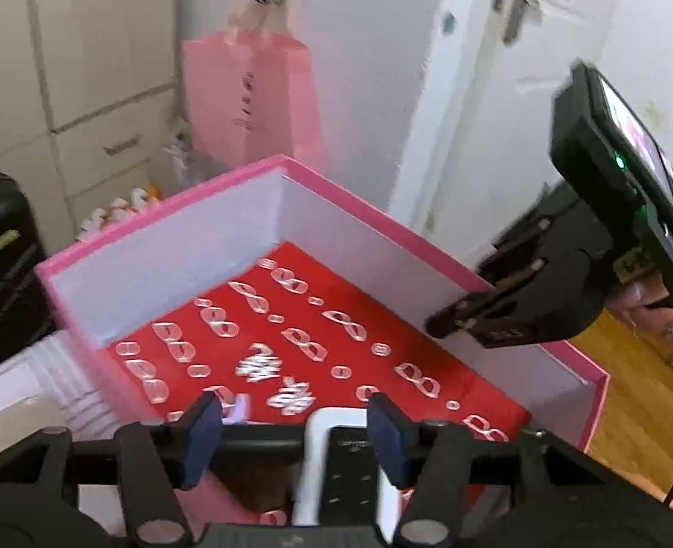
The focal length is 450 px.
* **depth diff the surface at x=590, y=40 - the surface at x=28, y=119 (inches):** 10.9
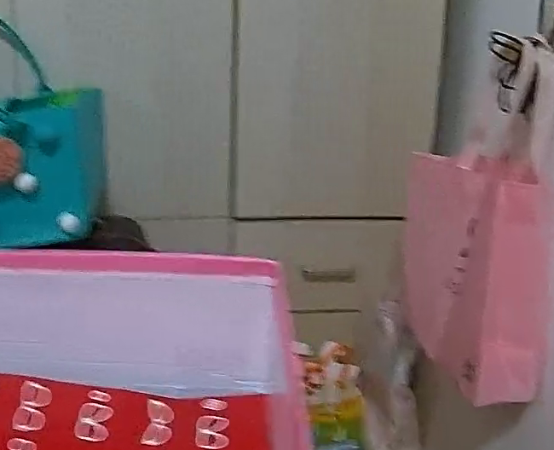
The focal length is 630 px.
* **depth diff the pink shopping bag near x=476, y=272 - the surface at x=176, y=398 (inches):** 15.4
